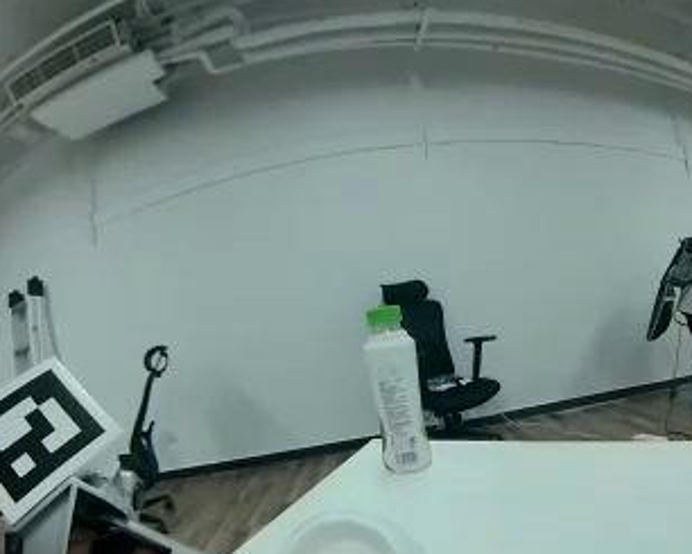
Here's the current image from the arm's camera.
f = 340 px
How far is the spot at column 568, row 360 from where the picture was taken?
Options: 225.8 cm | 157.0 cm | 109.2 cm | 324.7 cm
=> 225.8 cm
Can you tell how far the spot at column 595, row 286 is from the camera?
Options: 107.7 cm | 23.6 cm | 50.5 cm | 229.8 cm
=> 229.8 cm
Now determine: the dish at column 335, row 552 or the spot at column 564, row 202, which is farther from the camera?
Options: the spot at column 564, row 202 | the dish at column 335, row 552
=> the spot at column 564, row 202
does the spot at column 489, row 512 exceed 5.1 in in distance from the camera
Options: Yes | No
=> Yes
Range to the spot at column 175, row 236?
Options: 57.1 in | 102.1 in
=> 102.1 in
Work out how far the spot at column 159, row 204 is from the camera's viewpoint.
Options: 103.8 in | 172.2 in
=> 103.8 in
